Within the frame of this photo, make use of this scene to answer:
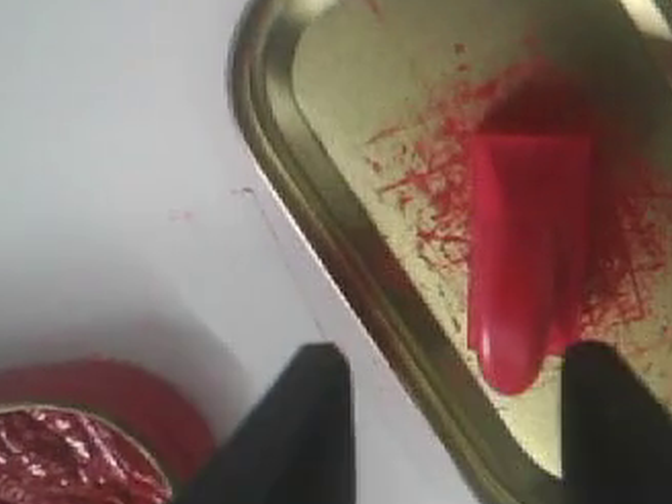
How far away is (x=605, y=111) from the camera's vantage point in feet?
0.620

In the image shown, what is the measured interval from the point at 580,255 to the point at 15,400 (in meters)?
0.124

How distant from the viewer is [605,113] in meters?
0.189

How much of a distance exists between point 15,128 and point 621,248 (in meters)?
0.130

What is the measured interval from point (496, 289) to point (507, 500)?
0.055 m

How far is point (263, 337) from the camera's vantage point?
0.731ft

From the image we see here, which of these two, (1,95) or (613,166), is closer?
(613,166)

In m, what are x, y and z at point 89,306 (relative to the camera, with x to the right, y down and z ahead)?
(-0.054, 0.012, 0.231)

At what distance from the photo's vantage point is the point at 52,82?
0.720 ft

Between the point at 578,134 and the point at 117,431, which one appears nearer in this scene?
the point at 578,134

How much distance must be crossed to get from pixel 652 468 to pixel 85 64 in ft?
0.532

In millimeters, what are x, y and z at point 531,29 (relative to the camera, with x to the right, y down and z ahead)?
(37, -43, 188)

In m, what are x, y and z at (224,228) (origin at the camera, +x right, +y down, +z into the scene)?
(-0.024, -0.005, 0.219)

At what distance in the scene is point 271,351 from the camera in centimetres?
22.3

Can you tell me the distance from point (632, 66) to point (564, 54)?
1.3cm

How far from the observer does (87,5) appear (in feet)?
0.698

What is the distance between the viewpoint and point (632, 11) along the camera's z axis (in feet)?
0.603

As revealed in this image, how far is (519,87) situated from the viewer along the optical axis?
0.192m

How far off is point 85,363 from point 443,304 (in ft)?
0.270

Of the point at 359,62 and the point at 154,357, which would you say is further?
the point at 154,357

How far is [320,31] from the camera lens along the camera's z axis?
0.654 ft
